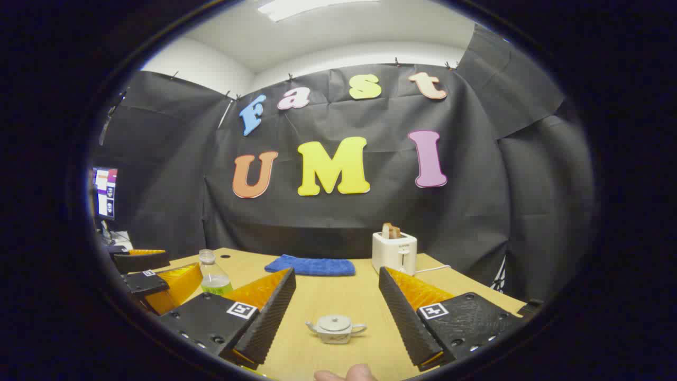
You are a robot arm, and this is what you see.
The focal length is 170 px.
1. How far does the spot at pixel (292, 115) lie from the point of view of this shot (meters)?
0.904
2. What's the camera depth reading for the spot at pixel (322, 143) (meters)?
0.840
3. What distance separates the spot at pixel (322, 143) from the spot at pixel (268, 133) (meters)?
0.389
4. Estimate the distance that separates the spot at pixel (292, 115) and the spot at pixel (452, 261). Give it in meters.
1.287
5. I want to know how far the spot at pixel (346, 149) is from the spot at pixel (319, 129). Give it in meters.
0.214
6. Along the viewing direction, how far away is the spot at pixel (346, 149) (meters)?
0.809
7. Camera-to-spot at pixel (319, 129) range (meters)?
0.852
8. If I'm looking through this camera, how far away is the spot at pixel (452, 261) (meters)?
0.632
